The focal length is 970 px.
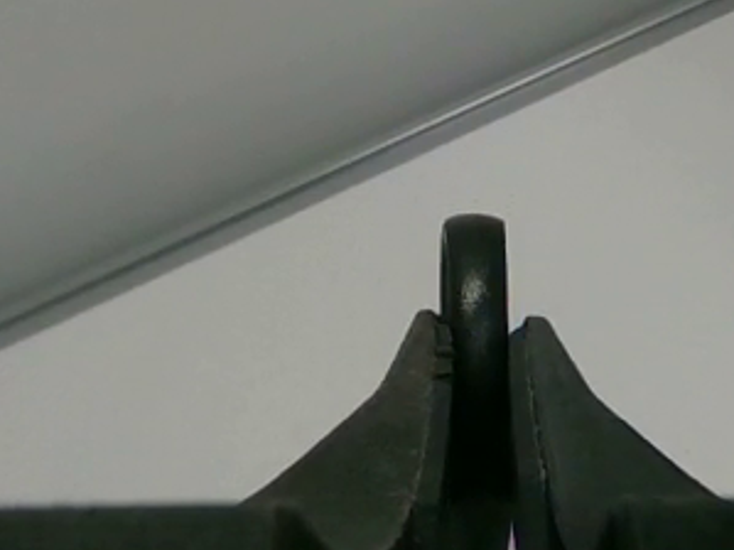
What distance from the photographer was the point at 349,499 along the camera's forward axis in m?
0.084

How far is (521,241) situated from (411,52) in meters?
0.155

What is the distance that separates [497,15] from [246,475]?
282mm

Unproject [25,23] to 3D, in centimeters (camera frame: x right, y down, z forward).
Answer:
(-16.5, -12.4, 48.6)

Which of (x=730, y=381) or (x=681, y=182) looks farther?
(x=681, y=182)

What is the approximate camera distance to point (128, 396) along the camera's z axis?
461 millimetres

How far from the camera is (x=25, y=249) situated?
565 mm

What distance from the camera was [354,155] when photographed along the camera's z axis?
1.752 feet

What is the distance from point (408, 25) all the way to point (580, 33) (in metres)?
0.103

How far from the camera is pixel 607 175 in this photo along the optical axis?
436 millimetres

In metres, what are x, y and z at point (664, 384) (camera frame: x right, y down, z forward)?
(0.111, 0.041, 0.353)

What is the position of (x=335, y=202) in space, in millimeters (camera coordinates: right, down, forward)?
(-15, -38, 498)

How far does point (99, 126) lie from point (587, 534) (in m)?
0.493

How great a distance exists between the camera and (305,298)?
459mm

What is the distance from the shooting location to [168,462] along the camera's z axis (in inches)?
16.71

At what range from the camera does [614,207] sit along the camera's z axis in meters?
0.421

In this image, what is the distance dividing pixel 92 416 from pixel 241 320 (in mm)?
78

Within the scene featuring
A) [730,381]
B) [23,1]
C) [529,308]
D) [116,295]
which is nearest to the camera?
[730,381]

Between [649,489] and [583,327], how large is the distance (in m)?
0.311

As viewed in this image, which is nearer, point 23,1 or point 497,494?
point 497,494

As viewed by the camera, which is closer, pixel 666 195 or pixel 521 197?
pixel 666 195

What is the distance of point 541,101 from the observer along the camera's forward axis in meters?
0.488

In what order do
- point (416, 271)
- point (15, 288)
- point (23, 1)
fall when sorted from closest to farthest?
point (416, 271) < point (23, 1) < point (15, 288)
